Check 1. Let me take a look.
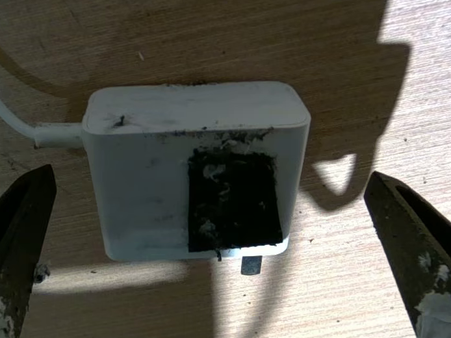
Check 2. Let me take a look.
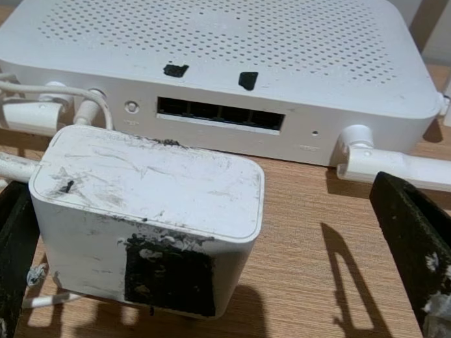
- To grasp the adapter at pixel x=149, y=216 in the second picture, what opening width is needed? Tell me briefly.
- 5.0 cm, roughly.
